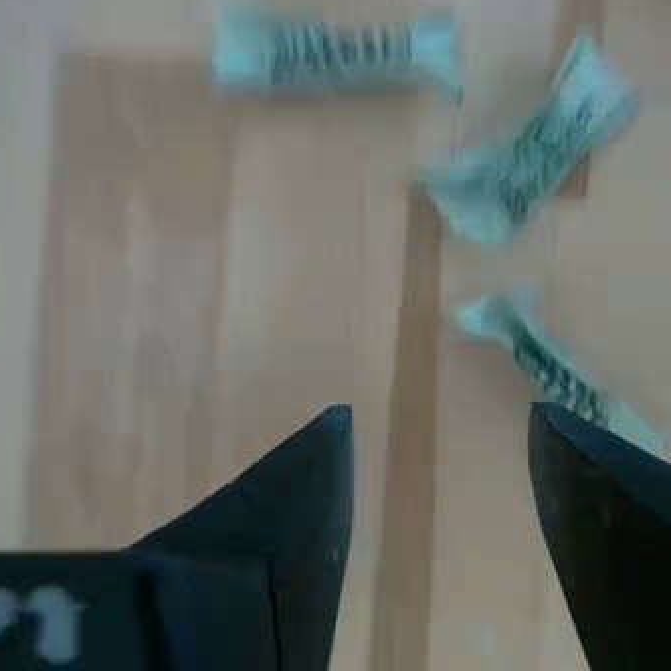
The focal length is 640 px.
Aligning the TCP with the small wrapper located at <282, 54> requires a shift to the left.
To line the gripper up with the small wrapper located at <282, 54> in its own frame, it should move 3.6 cm left and 6.3 cm up.
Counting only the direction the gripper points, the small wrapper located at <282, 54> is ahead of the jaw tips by 6.6 cm.
